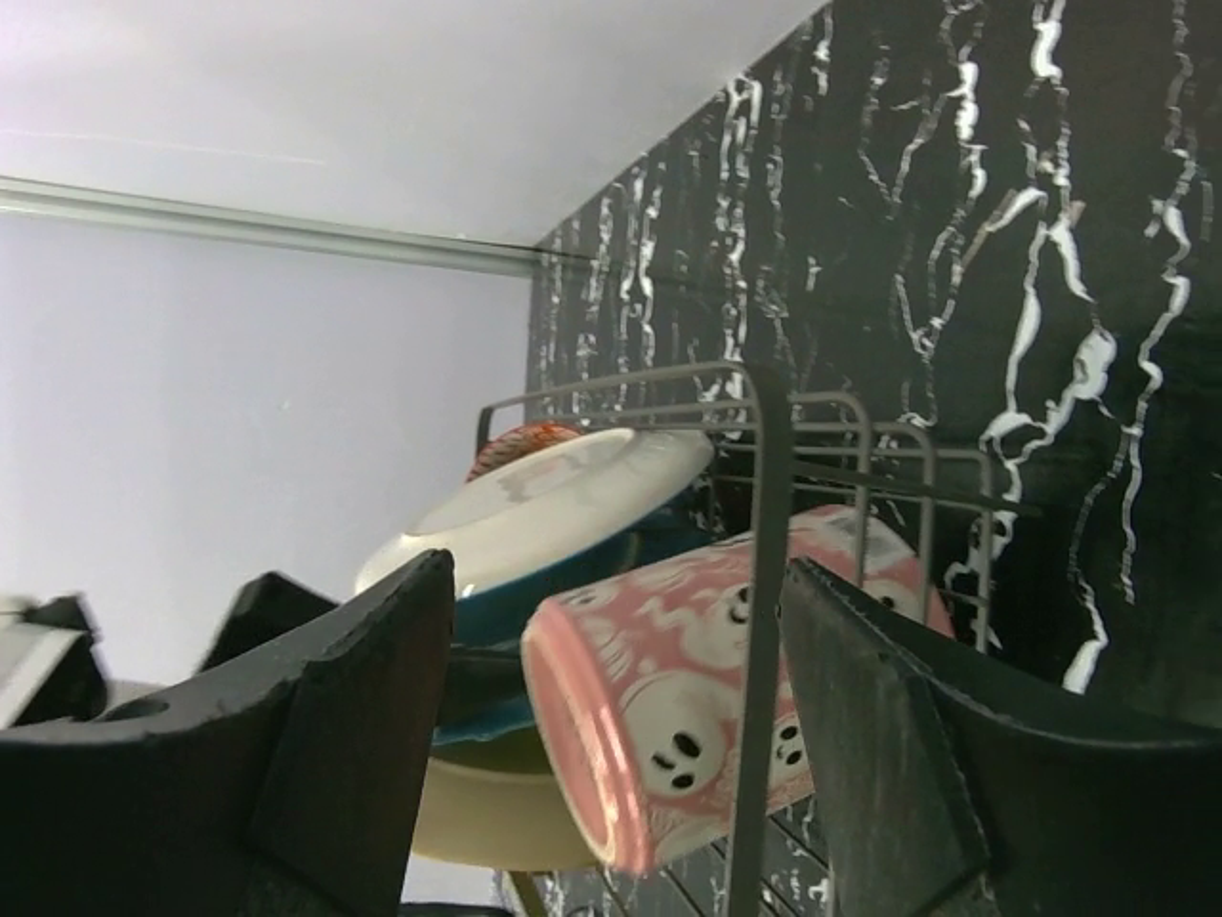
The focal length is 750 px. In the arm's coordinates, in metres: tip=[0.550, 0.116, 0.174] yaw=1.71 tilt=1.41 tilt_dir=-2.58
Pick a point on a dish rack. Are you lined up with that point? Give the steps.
Dish rack: at (770, 425)
Going straight down, the gripper lands at: (1151, 586)
Error right in the image ≈ -0.009 m
Error up in the image ≈ 0.037 m
Image right, in the arm's axes = (cos(yaw), sin(yaw)) = (cos(1.71), sin(1.71)) = (-0.139, 0.990)
Image up, in the arm's axes = (-sin(yaw), cos(yaw)) = (-0.990, -0.139)
Move = error right · image right + error up · image up = -0.009 · (-0.139, 0.990) + 0.037 · (-0.990, -0.139) = (-0.035, -0.014) m
New position = tip + move = (0.550, 0.116) + (-0.035, -0.014) = (0.515, 0.102) m
Length of the move = √((-0.035)² + (-0.014)²) = 0.038 m
Lined up (within 0.02 m)? 0.038 ≥ 0.02, so no
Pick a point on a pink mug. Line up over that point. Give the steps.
Pink mug: at (634, 658)
Going straight down, the gripper lands at: (1151, 586)
Error right in the image ≈ -0.065 m
Error up in the image ≈ -0.018 m
Image right, in the arm's axes = (cos(yaw), sin(yaw)) = (cos(1.71), sin(1.71)) = (-0.139, 0.990)
Image up, in the arm's axes = (-sin(yaw), cos(yaw)) = (-0.990, -0.139)
Move = error right · image right + error up · image up = -0.065 · (-0.139, 0.990) + (-0.018) · (-0.990, -0.139) = (0.027, -0.062) m
New position = tip + move = (0.550, 0.116) + (0.027, -0.062) = (0.577, 0.054) m
Length of the move = √(0.027² + (-0.062)²) = 0.068 m
Lined up before the move (within 0.02 m)? 0.068 ≥ 0.02, so no
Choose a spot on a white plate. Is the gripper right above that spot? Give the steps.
White plate: at (554, 505)
Going straight down, the gripper lands at: (1151, 586)
Error right in the image ≈ -0.174 m
Error up in the image ≈ 0.049 m
Image right, in the arm's axes = (cos(yaw), sin(yaw)) = (cos(1.71), sin(1.71)) = (-0.139, 0.990)
Image up, in the arm's axes = (-sin(yaw), cos(yaw)) = (-0.990, -0.139)
Move = error right · image right + error up · image up = -0.174 · (-0.139, 0.990) + 0.049 · (-0.990, -0.139) = (-0.024, -0.179) m
New position = tip + move = (0.550, 0.116) + (-0.024, -0.179) = (0.526, -0.063) m
Length of the move = √((-0.024)² + (-0.179)²) = 0.181 m
Lined up (within 0.02 m)? 0.181 ≥ 0.02, so no
